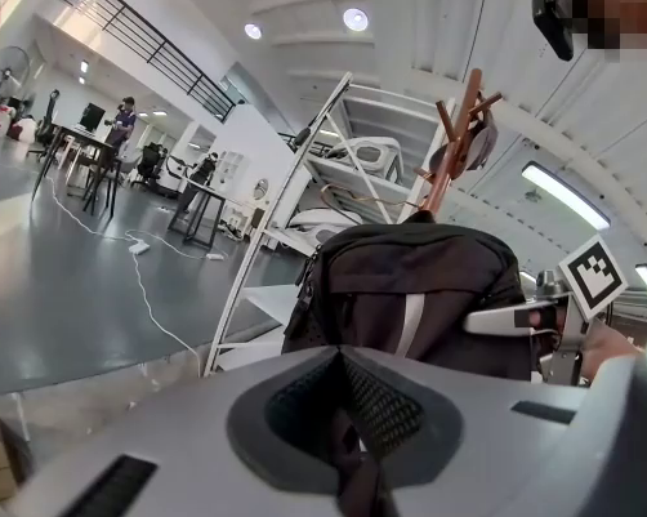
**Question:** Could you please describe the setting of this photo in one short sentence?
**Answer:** It is a spacious indoor workspace with a smooth grey floor and white walls.

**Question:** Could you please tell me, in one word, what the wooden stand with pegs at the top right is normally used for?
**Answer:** Hanging

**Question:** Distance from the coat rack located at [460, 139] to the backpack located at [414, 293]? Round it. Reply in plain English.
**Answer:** Best guess: 0.4 meters.

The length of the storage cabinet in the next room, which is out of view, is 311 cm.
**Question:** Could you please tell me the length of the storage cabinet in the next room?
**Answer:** 311 cm

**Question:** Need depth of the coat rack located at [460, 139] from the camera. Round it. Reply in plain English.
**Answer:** Close to 0.3 meters.

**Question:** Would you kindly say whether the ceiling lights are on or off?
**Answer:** They are on

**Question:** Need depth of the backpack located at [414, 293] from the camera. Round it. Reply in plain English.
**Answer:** It's roughly 0.2 meters from the lens.

